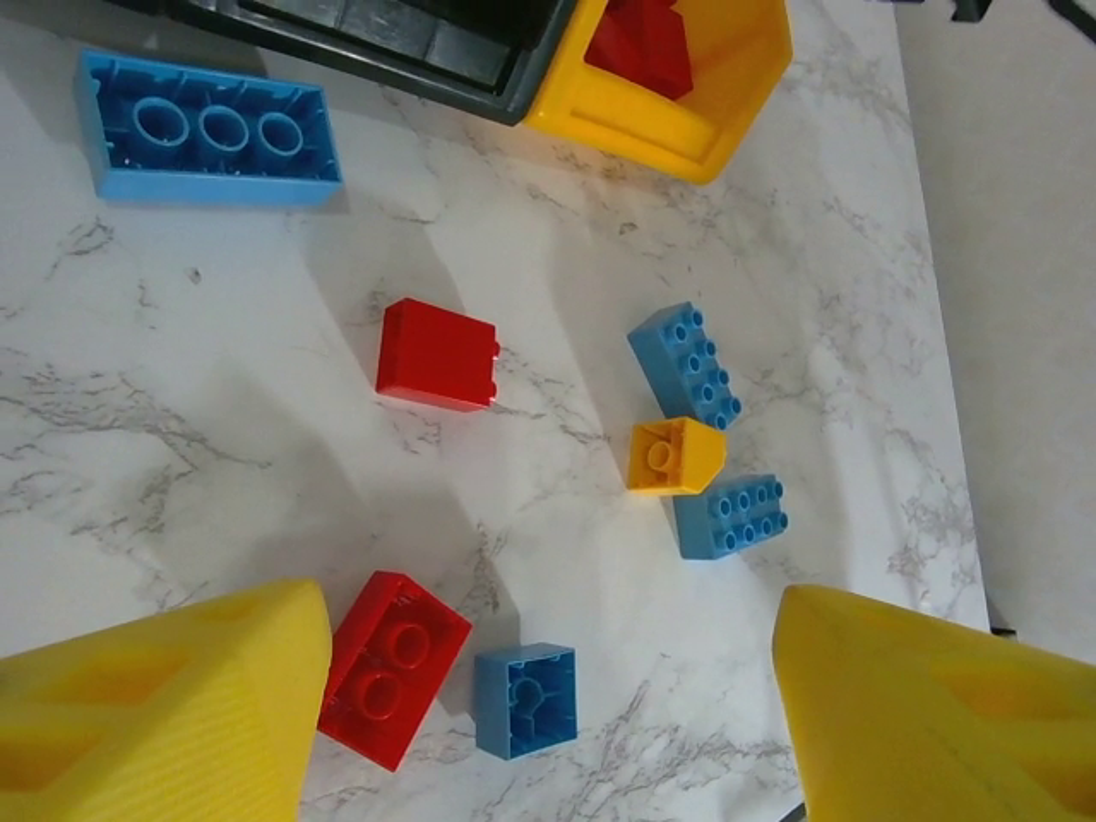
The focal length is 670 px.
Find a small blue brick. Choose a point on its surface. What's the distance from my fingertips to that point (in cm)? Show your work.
Where the fingertips would meet: at (552, 617), depth ≈ 9.5 cm
Small blue brick: at (675, 351), depth ≈ 31.1 cm
Ahead = object depth − fingertip depth = 31.1 − 9.5 = 21.6 cm
Right of the fingertips ≈ 5.9 cm
Down from the fingertips ≈ -5.6 cm
Total distance = √(ahead² + right² + down²) = √(21.6² + 5.9² + (-5.6)²) = 23.1 cm
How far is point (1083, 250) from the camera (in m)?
0.561
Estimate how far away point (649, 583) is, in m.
0.307
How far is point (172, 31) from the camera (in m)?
0.202
